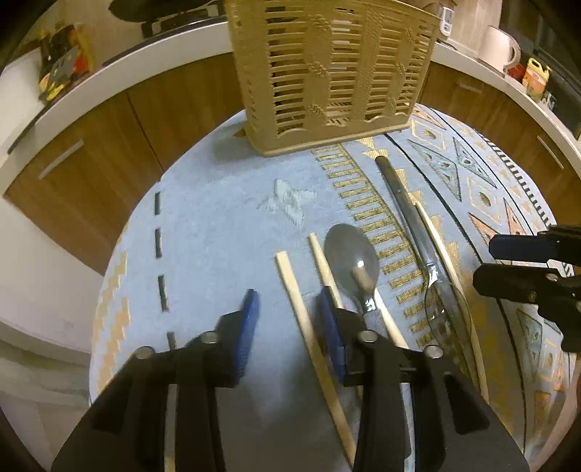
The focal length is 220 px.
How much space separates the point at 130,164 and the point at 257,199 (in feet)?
1.066

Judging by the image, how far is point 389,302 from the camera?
125mm

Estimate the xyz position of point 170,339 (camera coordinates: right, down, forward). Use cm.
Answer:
(-7.6, 6.3, 11.7)

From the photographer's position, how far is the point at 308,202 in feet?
0.528

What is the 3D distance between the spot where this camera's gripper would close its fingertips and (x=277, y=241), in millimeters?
39

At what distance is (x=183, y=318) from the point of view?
124mm

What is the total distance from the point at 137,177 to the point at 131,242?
0.282 meters

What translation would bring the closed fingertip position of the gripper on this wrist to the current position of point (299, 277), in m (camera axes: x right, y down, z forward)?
(0.006, -0.012, 0.005)

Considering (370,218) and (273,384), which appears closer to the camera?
(273,384)

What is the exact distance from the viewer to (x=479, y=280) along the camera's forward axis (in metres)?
0.088

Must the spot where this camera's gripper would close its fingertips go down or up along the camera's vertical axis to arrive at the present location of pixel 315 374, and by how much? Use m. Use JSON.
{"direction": "down", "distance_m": 0.040}

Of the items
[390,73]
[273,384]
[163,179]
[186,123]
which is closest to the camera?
[273,384]

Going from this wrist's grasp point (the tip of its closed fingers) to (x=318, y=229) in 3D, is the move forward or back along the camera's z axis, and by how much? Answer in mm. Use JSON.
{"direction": "forward", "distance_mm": 20}

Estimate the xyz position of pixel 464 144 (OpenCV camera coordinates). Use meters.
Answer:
(0.225, -0.124, 0.203)

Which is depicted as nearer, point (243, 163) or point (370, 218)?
point (370, 218)

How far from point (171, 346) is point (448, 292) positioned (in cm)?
18.8

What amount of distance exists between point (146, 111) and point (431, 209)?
39.7 centimetres

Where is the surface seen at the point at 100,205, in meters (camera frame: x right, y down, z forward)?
(-0.403, -0.076, 0.343)

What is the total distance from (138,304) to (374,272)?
163 millimetres

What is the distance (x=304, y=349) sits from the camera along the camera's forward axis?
115mm

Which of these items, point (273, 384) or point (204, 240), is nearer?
point (273, 384)

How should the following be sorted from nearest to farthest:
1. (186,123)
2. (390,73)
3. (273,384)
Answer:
(273,384) → (390,73) → (186,123)

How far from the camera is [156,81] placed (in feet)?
0.717

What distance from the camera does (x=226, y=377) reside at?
0.063m

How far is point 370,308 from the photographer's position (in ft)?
0.403

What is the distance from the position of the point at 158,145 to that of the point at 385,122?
35.3cm

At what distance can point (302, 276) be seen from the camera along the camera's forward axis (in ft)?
0.444
